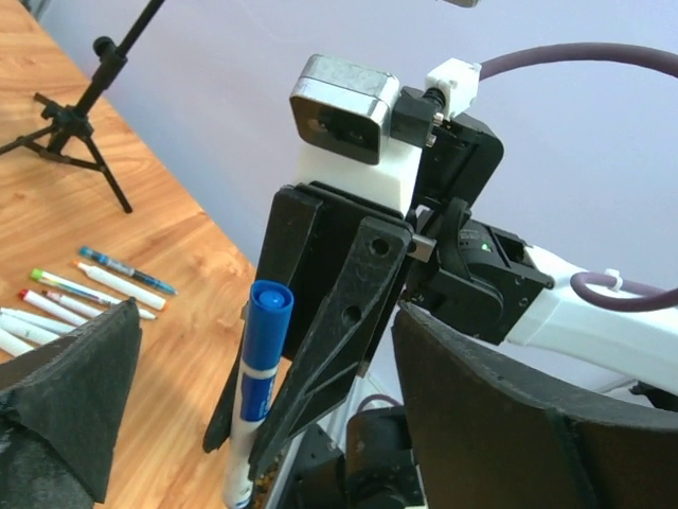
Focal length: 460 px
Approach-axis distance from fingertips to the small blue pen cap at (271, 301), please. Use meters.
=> 0.007 m
